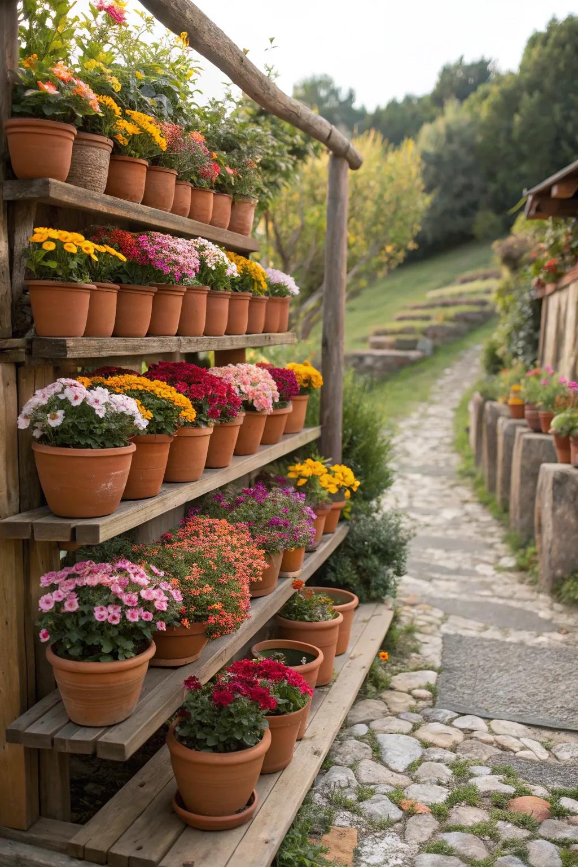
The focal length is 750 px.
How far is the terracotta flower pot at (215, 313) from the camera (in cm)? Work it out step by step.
Opposite edges: (219, 290), (215, 336)
True size ≈ 22.4 cm
Apparent size = √((219 - 215)² + (336 - 290)²) = 46 px
Distance = focal length × true size / apparent size = 750 × 22.4 / 46 = 365.2 cm
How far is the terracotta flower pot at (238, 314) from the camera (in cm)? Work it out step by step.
Opposite edges: (240, 292), (235, 335)
True size ≈ 22.5 cm
Apparent size = √((240 - 235)² + (335 - 292)²) = 43 px
Distance = focal length × true size / apparent size = 750 × 22.5 / 43 = 392.4 cm
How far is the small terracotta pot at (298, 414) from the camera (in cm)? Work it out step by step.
Opposite edges: (302, 395), (292, 434)
True size ≈ 25.8 cm
Apparent size = √((302 - 292)² + (434 - 395)²) = 40 px
Distance = focal length × true size / apparent size = 750 × 25.8 / 40 = 483.8 cm
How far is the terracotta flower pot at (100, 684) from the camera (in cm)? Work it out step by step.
Opposite edges: (45, 654), (154, 654)
True size ≈ 35.2 cm
Apparent size = 154 - 45 = 109 px
Distance = focal length × true size / apparent size = 750 × 35.2 / 109 = 242.2 cm
